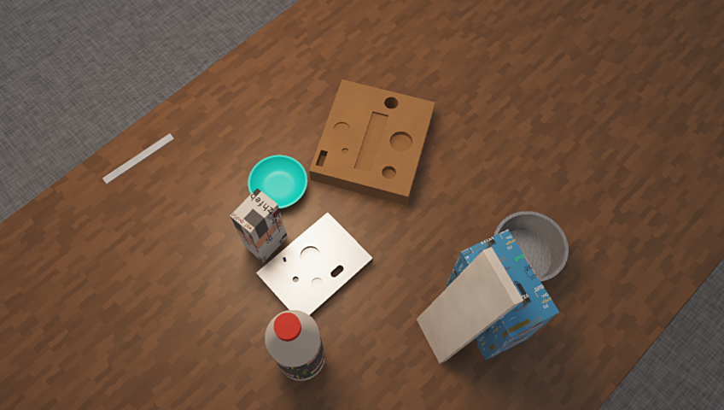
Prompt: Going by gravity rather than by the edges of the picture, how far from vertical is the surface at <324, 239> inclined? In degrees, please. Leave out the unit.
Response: 90

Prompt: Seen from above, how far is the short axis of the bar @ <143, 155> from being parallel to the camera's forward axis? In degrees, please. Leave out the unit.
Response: 40

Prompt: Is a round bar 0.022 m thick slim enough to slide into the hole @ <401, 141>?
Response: Yes

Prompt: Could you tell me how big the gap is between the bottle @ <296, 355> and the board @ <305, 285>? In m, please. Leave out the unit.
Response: 0.012

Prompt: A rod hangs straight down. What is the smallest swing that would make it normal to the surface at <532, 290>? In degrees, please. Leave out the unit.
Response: 0

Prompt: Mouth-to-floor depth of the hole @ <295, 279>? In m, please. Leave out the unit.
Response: 0.011

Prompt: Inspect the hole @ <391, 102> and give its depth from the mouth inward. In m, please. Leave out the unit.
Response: 0.031

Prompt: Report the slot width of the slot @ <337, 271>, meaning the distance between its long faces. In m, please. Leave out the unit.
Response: 0.012

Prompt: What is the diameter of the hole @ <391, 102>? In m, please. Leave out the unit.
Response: 0.022

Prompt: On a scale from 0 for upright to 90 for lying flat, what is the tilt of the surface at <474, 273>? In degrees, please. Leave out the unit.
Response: 17

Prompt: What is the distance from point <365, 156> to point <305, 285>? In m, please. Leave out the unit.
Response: 0.220

